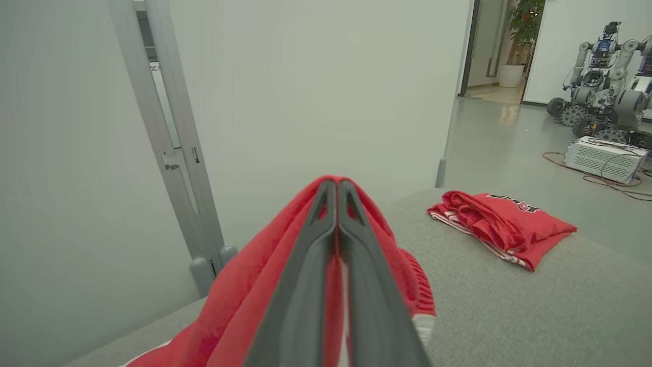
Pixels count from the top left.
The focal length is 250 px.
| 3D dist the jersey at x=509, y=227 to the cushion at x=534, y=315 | 5.6 in |
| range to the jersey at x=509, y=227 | 15.5 in |
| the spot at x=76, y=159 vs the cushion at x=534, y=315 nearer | the cushion at x=534, y=315 |
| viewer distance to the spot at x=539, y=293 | 12.8 in |
